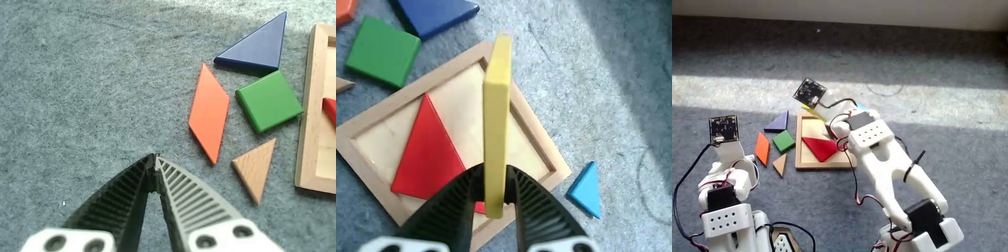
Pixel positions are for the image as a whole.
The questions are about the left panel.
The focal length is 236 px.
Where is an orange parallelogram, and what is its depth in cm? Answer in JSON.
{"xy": [209, 118], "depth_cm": 17.0}
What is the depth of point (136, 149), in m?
0.180
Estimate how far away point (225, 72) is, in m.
0.185
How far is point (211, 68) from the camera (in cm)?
18.6
